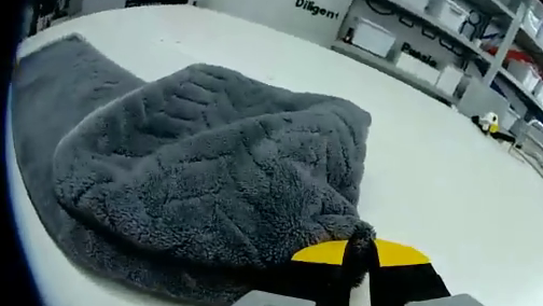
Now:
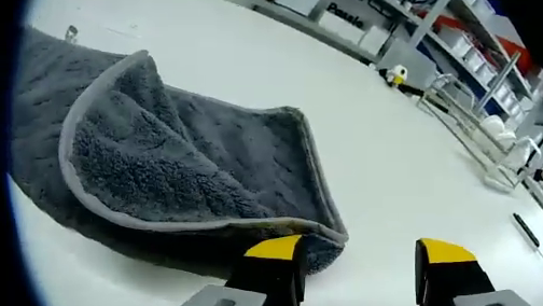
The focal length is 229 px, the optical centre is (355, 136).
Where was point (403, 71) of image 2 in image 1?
[494, 118]
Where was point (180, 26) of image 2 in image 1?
[316, 83]
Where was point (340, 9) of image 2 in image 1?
[413, 48]
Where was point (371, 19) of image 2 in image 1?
[444, 59]
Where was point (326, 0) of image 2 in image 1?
[400, 40]
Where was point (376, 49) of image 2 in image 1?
[452, 88]
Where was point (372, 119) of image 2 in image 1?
[497, 177]
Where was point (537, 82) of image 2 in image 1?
out of view
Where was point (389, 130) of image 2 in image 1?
[510, 186]
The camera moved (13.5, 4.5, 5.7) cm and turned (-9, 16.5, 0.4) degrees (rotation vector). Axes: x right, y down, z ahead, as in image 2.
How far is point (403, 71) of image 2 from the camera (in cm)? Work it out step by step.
Same point in image 1: (494, 118)
Lens distortion: too large to triangulate
Estimated depth ≈ 91.5 cm
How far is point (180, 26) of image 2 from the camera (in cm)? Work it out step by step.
Same point in image 1: (316, 83)
Lens distortion: too large to triangulate
Estimated depth ≈ 27.9 cm
